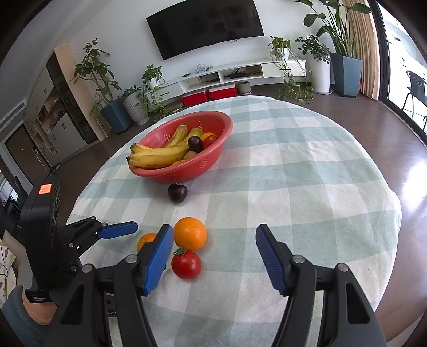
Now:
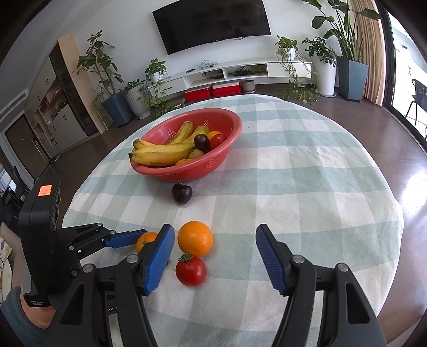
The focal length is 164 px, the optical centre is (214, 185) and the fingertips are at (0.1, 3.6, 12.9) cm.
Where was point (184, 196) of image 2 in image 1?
[180, 195]
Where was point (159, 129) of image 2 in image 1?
[155, 133]
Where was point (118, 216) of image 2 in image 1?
[118, 218]
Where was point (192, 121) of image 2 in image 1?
[186, 125]
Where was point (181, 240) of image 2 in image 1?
[177, 235]
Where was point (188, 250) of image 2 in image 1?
[183, 245]
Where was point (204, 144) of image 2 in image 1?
[197, 146]
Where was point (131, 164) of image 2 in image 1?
[129, 167]
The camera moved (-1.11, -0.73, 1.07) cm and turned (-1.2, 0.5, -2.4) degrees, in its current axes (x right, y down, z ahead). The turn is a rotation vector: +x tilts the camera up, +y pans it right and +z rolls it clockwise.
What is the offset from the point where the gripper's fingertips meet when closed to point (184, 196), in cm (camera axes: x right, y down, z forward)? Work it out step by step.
Match in image 1: (180, 195)
Lens distortion: small
Without the rotation = (180, 195) rotated by (1.2, -0.5, 2.4) degrees = (178, 190)
Parallax in x = 178 - 184 = -6 px, too small to triangulate
Depth: about 21.6 cm
Right of the camera = (x - centre x) * depth / focal length = (184 - 214) * 21.6 / 164 = -4.0 cm
Down from the camera = (y - centre y) * depth / focal length = (196 - 185) * 21.6 / 164 = 1.4 cm
From the fingertips = (right, down, depth) - fingertips = (-4.0, 1.4, 21.6) - (0.1, 3.6, 12.9) = (-4.1, -2.2, 8.7) cm
Between the fingers? no
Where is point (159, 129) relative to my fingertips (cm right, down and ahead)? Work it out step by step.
Match in image 1: (155, 133)
Lens distortion: small
Without the rotation = (155, 133) rotated by (1.2, -0.5, 2.4) degrees = (155, 127)
Parallax in x = 155 - 159 = -4 px, too small to triangulate
Depth: about 31.4 cm
Right of the camera: about -11.4 cm
Down from the camera: about -11.6 cm
From the fingertips = (right, down, depth) - fingertips = (-11.4, -11.6, 31.4) - (0.1, 3.6, 12.9) = (-11.5, -15.2, 18.5) cm
Between the fingers? no
